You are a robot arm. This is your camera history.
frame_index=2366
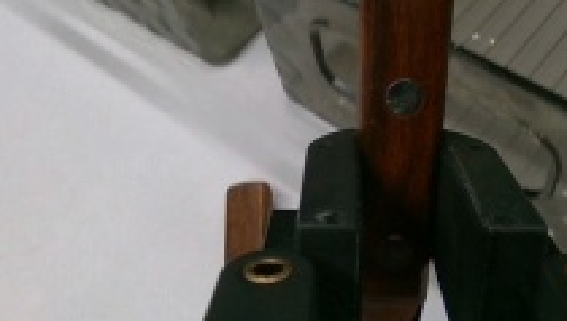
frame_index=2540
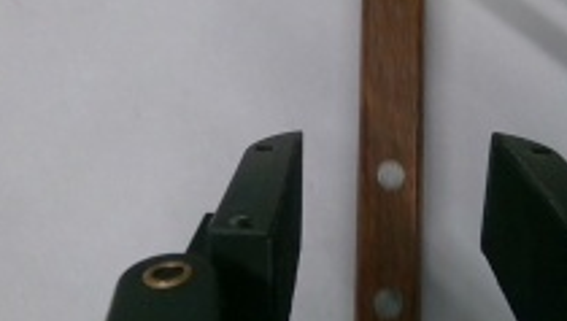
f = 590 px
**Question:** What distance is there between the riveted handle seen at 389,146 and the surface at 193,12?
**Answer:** Approximately 7 centimeters.

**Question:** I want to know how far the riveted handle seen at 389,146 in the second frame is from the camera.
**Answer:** Approximately 13 centimeters.

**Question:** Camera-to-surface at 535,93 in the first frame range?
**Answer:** Approximately 13 centimeters.

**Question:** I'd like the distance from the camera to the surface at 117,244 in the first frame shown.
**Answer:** Approximately 22 centimeters.

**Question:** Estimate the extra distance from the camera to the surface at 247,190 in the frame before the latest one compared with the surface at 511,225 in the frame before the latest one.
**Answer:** Approximately 14 centimeters.

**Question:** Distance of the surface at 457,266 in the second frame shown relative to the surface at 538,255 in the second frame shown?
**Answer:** Approximately 5 centimeters.

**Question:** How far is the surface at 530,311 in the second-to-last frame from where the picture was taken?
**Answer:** Approximately 7 centimeters.

